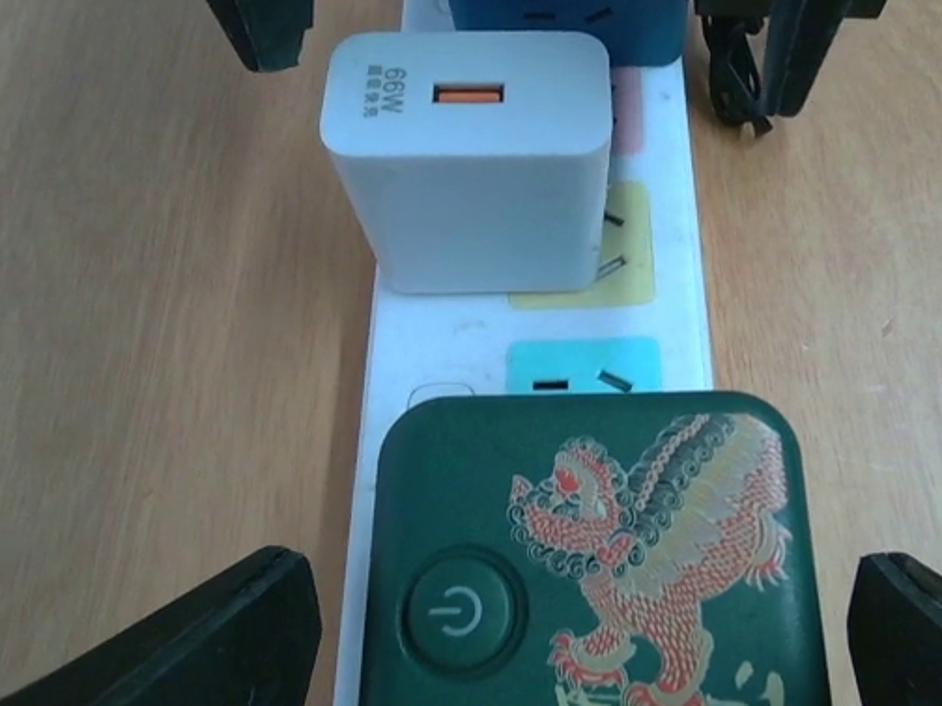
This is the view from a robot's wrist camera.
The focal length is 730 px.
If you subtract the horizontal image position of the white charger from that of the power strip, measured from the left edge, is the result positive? yes
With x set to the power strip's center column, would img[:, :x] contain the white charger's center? yes
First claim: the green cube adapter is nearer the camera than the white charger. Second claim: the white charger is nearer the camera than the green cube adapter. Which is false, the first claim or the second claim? the second claim
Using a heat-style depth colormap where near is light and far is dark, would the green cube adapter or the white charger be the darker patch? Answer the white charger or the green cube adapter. the white charger
